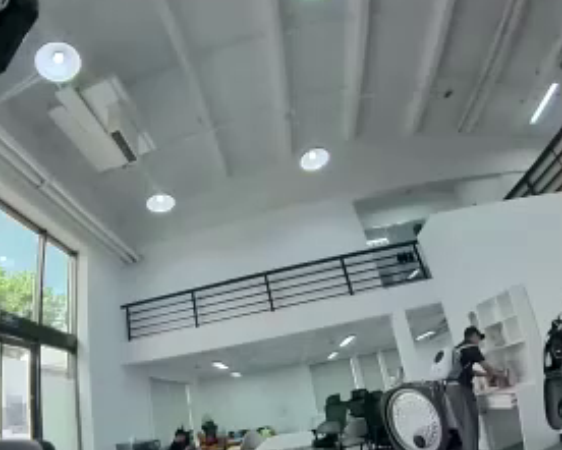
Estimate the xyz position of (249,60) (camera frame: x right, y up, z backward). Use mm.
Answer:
(-409, 2730, -5090)

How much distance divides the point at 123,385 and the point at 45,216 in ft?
11.516

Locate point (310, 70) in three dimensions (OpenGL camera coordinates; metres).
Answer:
(0.594, 2.750, -5.632)

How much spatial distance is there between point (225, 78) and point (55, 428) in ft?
20.644

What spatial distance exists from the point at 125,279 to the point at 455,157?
317.17 inches

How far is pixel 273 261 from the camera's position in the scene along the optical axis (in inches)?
243.90

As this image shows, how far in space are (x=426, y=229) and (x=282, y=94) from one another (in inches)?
136.47

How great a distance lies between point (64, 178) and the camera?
181.12 inches

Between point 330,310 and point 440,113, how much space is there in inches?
199.32

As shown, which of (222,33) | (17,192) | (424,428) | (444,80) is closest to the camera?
(424,428)

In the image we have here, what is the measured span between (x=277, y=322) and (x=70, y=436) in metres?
4.145

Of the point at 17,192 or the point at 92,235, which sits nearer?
the point at 17,192

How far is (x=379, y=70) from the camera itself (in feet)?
19.414

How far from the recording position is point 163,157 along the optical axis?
6.048 meters

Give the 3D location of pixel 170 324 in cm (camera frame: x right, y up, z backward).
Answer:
(-221.3, -196.7, -568.0)

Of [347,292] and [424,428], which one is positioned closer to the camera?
[424,428]

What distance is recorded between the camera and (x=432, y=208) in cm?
841.4

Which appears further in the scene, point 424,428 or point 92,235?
point 92,235

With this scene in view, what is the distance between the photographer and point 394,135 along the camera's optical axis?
745.5 centimetres

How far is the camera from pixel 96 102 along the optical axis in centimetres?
377.5

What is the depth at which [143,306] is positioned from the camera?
5.856 meters

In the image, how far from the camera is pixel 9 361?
2672 mm

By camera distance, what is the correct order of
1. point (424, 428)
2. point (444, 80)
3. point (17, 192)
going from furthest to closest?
point (444, 80)
point (17, 192)
point (424, 428)
